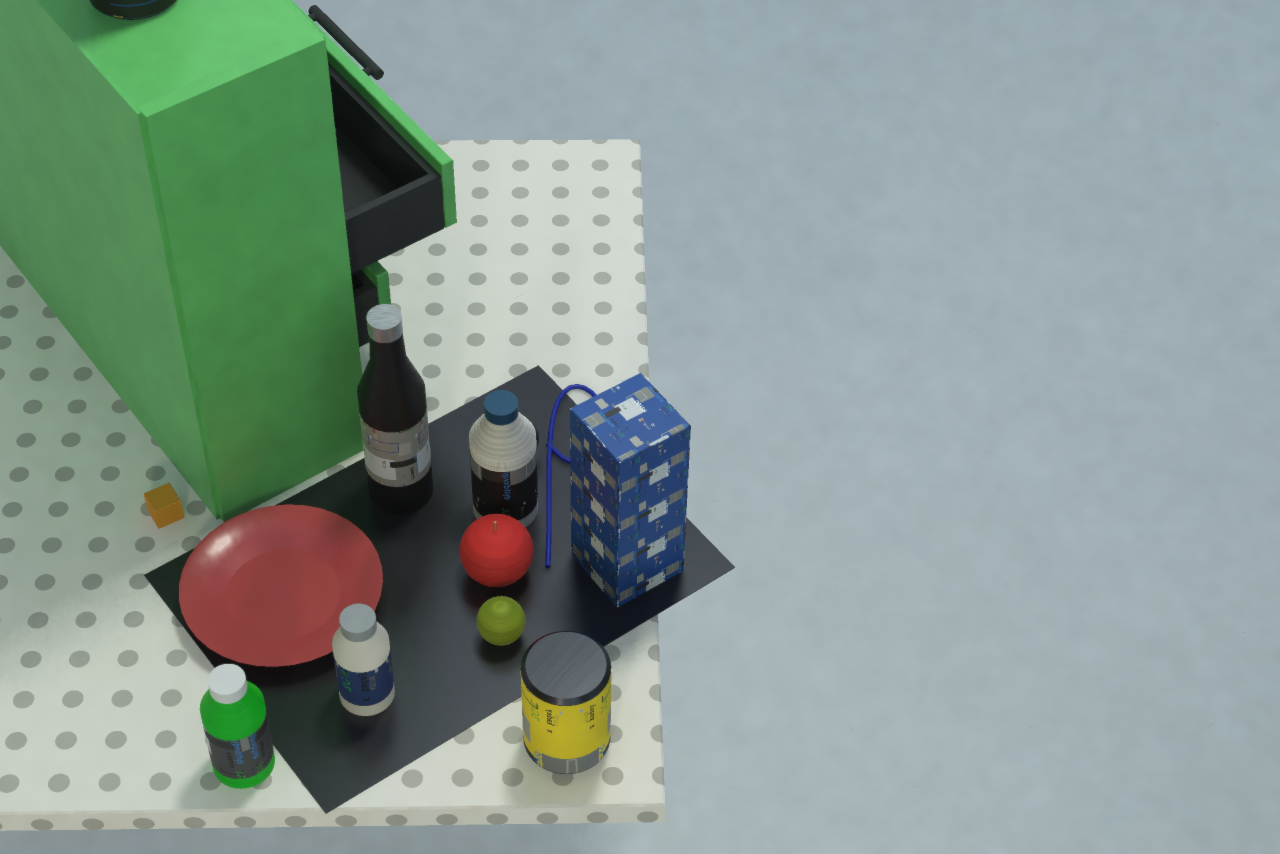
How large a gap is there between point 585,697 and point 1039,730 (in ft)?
4.059

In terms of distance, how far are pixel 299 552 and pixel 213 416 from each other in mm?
158

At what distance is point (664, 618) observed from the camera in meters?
3.034

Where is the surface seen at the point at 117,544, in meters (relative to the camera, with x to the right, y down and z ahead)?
(-0.474, 0.107, 2.067)

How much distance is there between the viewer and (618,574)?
199.2 centimetres

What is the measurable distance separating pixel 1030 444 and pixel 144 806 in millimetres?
1692

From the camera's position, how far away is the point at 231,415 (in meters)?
1.996

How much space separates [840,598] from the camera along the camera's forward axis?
306.1 cm

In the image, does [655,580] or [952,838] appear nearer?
[655,580]

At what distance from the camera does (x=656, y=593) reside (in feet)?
6.692

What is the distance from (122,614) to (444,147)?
0.666 metres

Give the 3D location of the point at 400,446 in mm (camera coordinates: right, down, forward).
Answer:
(-213, 17, 2023)

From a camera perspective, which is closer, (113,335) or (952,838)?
(113,335)

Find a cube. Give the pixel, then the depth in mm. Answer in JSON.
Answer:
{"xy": [164, 505], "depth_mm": 2065}

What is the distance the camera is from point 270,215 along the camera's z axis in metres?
1.867

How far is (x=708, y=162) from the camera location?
3624mm

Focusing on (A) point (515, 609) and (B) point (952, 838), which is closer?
(A) point (515, 609)

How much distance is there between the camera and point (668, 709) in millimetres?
2939

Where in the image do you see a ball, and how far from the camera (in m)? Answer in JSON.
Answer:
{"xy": [501, 620], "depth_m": 1.969}
